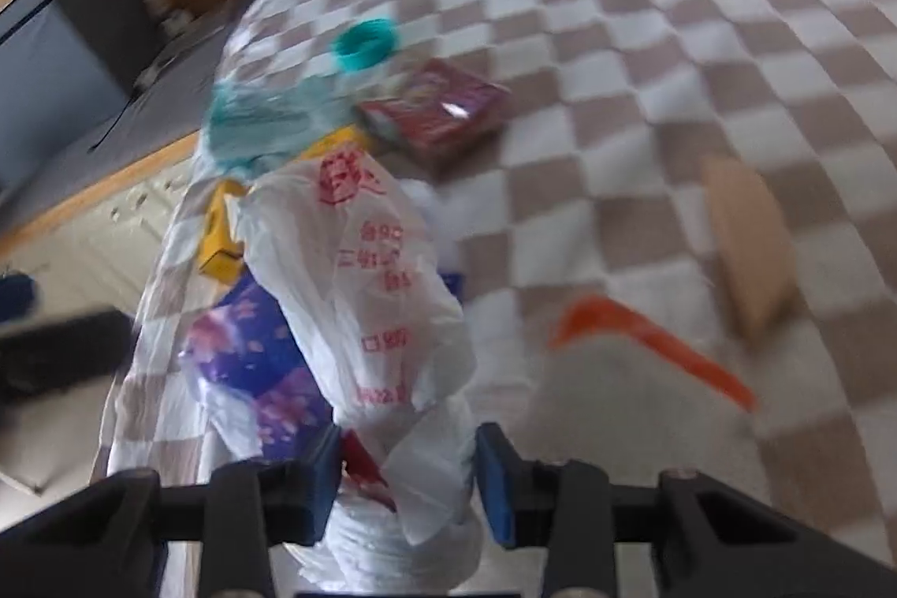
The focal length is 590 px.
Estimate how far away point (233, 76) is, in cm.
48.4
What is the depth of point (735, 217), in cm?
20.6
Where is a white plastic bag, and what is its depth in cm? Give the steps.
Position in the image: (332, 233)
Edge pixels: (291, 163), (469, 480)
Span in pixels = √((469 − 291)² + (480 − 163)²) = 364 px
Physical span ≈ 8.0 cm
Distance = focal length × physical span / span in pixels = 590 × 8.0 / 364 = 13.0 cm
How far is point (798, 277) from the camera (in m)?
0.191
